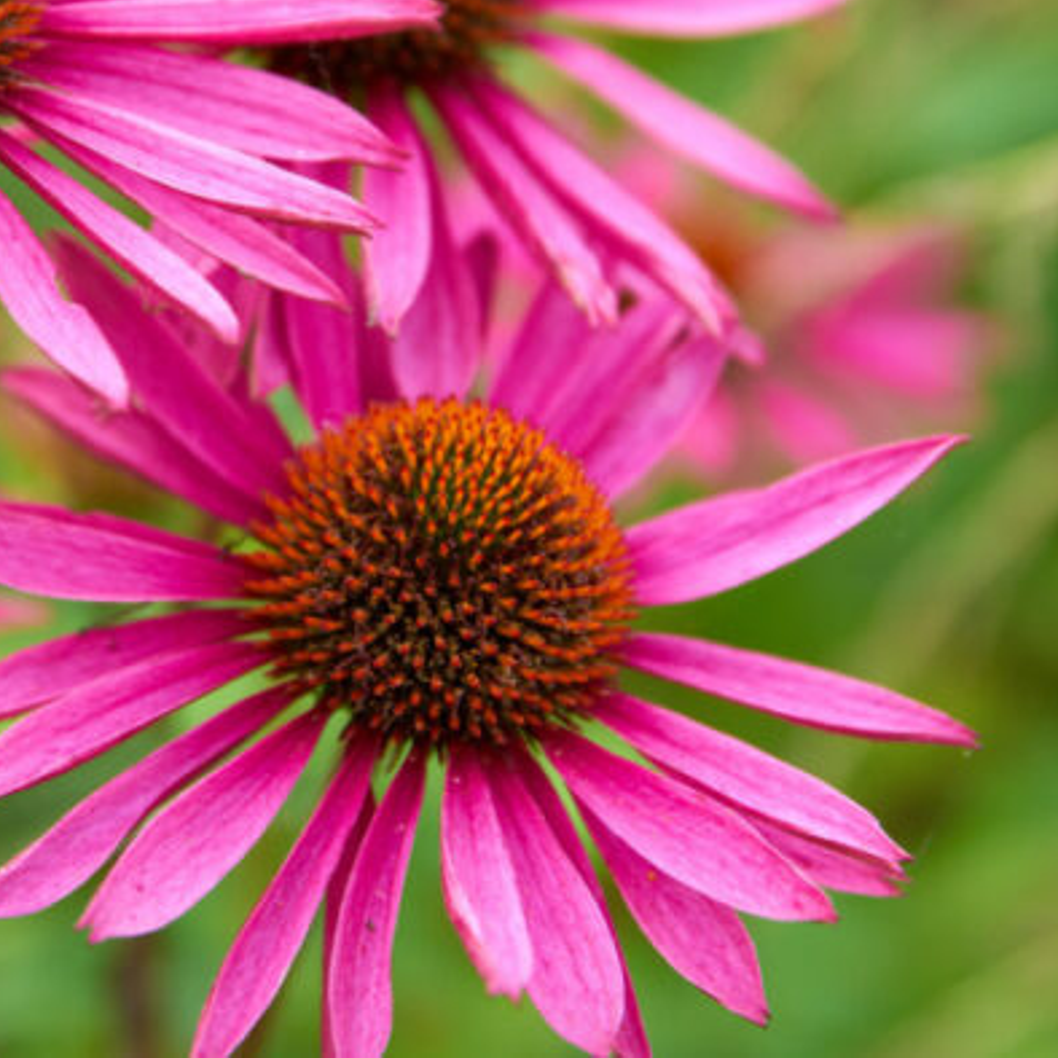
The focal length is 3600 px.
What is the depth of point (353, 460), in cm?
33.4
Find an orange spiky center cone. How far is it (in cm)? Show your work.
Position in the image: (444, 578)
Opposite edges: (269, 516), (621, 637)
Span in the image = √((621 - 269)² + (637 - 516)²) = 372 px
Real span ≈ 3.4 cm
Distance = focal length · real span / span in the image = 3600 · 3.4 / 372 = 32.9 cm
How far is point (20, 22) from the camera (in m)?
0.330
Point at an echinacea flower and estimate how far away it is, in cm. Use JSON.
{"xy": [417, 672], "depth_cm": 32.5}
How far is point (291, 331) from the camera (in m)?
0.334
